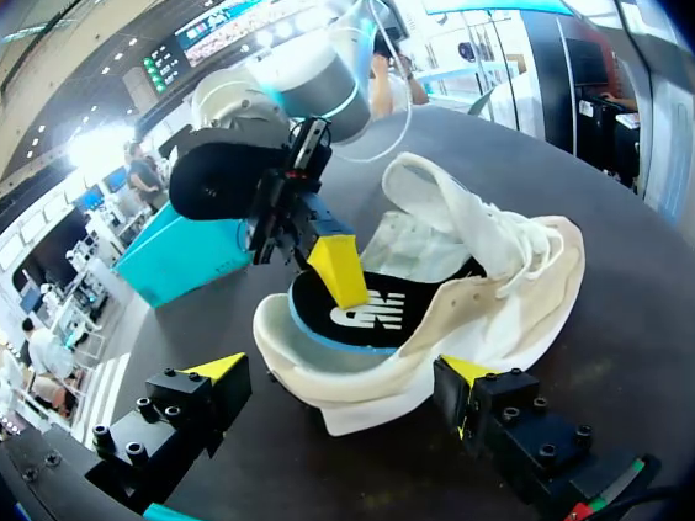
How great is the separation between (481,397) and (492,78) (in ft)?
10.69

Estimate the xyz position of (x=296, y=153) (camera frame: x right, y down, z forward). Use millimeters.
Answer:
(-34, -72, 162)

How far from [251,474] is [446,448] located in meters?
0.17

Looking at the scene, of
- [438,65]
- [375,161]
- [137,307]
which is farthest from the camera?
[438,65]

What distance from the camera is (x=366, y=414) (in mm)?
167

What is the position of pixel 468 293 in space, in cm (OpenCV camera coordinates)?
(6.2, 1.7, 12.2)

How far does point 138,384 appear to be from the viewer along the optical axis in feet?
1.01

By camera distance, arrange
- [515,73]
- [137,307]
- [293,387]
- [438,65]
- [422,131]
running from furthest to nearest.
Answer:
[438,65], [137,307], [515,73], [422,131], [293,387]

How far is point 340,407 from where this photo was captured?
0.16 metres

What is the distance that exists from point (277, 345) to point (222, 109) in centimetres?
21.7

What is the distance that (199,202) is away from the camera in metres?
0.16

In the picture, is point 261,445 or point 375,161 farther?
point 375,161

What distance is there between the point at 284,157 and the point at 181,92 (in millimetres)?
7344

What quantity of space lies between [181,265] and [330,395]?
417mm

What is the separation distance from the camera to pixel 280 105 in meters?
0.24

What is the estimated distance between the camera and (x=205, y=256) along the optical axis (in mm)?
418

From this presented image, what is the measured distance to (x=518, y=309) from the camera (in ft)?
0.47

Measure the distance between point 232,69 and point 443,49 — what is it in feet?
14.83

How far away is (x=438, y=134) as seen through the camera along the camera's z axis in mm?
580

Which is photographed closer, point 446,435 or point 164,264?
point 446,435

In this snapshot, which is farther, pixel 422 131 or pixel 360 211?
pixel 422 131

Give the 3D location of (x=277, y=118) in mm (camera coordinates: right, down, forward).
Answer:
(-67, -138, 221)

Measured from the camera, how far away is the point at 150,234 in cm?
53.3
